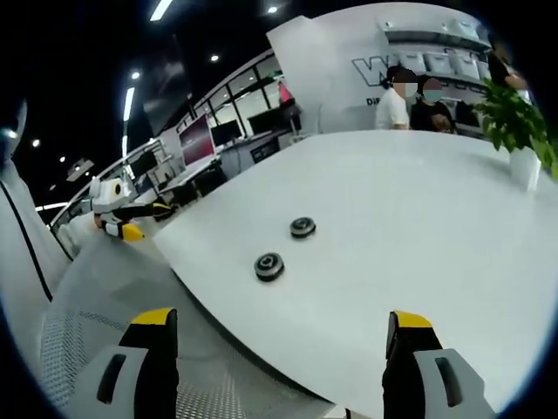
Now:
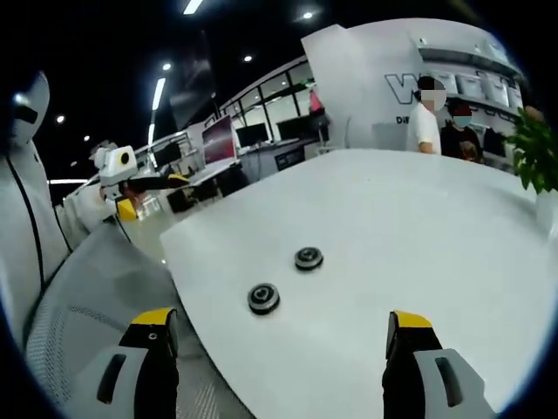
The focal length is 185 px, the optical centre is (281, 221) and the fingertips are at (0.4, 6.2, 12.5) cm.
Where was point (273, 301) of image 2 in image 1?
[278, 267]
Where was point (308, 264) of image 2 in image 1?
[302, 232]
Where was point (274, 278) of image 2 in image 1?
[276, 247]
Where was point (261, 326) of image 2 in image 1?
[271, 292]
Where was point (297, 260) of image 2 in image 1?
[293, 229]
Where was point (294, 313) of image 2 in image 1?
[297, 279]
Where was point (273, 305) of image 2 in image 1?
[278, 270]
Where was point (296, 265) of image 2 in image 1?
[291, 234]
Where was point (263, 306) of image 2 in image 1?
[269, 273]
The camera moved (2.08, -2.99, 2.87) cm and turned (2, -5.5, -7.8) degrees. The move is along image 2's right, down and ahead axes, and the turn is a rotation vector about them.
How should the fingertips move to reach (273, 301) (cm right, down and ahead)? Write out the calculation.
Match in image 1: (278, 267)
Lens distortion: too large to triangulate
Depth ≈ 21.2 cm
Right of the camera ≈ -1.0 cm
Down from the camera ≈ 9.8 cm
From the fingertips = (right, down, depth) − fingertips = (-1.0, 9.8, 21.2) − (0.4, 6.2, 12.5) = (-1.4, 3.6, 8.7) cm
Would closing now pinch that exact spot? no
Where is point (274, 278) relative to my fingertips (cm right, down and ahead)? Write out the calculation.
Match in image 1: (276, 247)
Lens distortion: too large to triangulate
Depth ≈ 27.1 cm
Right of the camera ≈ -1.1 cm
Down from the camera ≈ 8.7 cm
From the fingertips = (right, down, depth) − fingertips = (-1.1, 8.7, 27.1) − (0.4, 6.2, 12.5) = (-1.5, 2.5, 14.6) cm
Would closing now pinch that exact spot? no
